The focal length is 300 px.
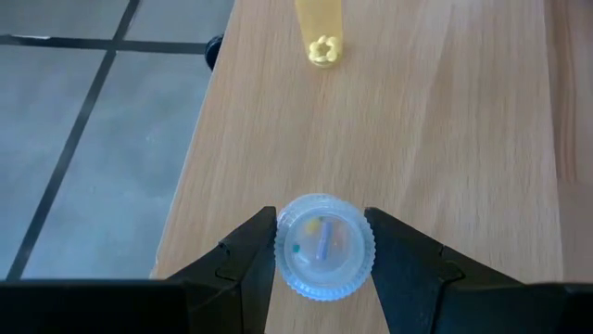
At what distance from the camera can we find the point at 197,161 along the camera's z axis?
0.173m

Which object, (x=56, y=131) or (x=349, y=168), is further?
(x=56, y=131)

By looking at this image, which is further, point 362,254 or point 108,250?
point 108,250

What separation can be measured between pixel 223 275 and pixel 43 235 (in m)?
1.757

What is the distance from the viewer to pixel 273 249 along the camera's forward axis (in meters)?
0.092

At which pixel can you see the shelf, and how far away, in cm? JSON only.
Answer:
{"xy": [445, 139], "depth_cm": 15.0}

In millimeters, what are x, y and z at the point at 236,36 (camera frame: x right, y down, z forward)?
(-40, -87, 196)

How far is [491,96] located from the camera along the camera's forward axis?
0.500 ft

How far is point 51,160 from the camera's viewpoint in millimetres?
1473

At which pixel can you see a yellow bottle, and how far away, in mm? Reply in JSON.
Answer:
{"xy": [319, 33], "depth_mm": 158}

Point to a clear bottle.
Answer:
(323, 246)

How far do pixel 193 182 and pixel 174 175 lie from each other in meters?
1.245

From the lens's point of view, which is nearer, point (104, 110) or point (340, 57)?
point (340, 57)

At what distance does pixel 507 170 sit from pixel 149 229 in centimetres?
136.2

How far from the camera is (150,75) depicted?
1.515 m

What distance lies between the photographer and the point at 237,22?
19.9 cm

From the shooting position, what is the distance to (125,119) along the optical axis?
146.3 centimetres

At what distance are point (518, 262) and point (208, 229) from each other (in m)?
0.146

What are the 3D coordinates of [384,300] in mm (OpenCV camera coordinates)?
(25, 38, 88)

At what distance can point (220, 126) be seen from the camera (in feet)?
0.582
